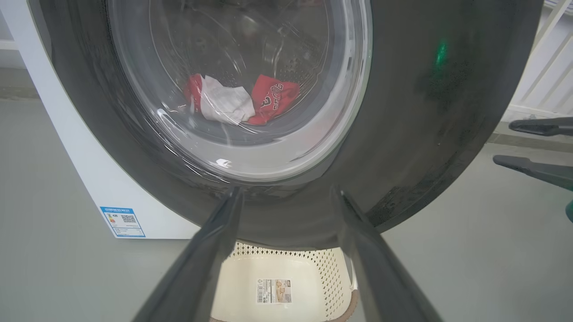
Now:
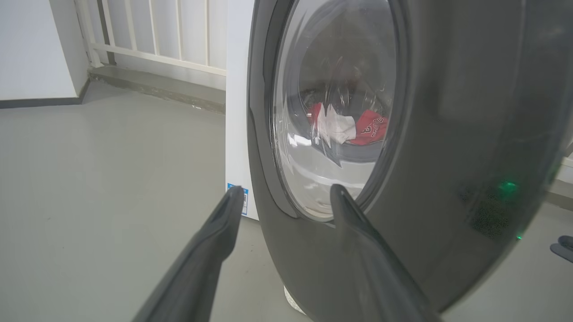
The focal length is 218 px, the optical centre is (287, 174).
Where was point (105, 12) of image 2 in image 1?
out of view
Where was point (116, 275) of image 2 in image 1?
out of view
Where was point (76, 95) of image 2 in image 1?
out of view
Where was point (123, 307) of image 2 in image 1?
out of view
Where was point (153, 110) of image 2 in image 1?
[0, 118]
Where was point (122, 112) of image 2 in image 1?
out of view
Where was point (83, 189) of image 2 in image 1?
out of view
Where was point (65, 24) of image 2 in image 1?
out of view
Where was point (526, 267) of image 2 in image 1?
[442, 203]
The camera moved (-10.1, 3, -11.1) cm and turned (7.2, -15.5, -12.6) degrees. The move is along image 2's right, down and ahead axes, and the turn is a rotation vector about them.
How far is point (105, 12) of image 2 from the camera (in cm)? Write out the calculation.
Match in image 1: out of view, so can't triangulate
Depth by eye ≈ 125.8 cm
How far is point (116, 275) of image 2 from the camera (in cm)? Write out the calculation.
Match in image 1: out of view, so can't triangulate
Depth by eye ≈ 51.6 cm
